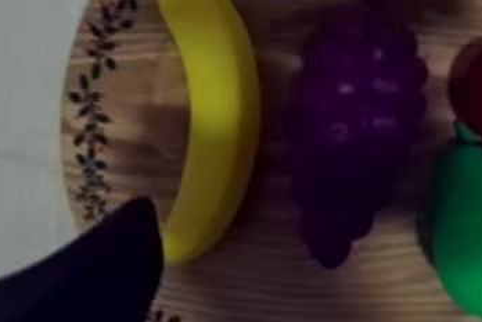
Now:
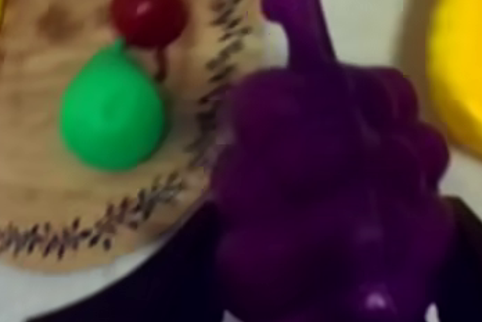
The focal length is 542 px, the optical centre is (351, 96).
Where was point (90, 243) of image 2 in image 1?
out of view
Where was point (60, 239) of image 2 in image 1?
out of view
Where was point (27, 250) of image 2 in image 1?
out of view
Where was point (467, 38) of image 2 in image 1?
out of view
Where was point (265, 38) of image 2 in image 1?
out of view
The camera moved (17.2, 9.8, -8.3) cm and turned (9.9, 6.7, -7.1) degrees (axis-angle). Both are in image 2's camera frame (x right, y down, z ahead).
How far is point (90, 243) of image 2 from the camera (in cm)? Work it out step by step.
In image 1: out of view, so can't triangulate
Depth ≈ 30.5 cm
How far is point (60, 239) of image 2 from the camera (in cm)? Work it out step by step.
In image 1: out of view, so can't triangulate
Depth ≈ 30.5 cm
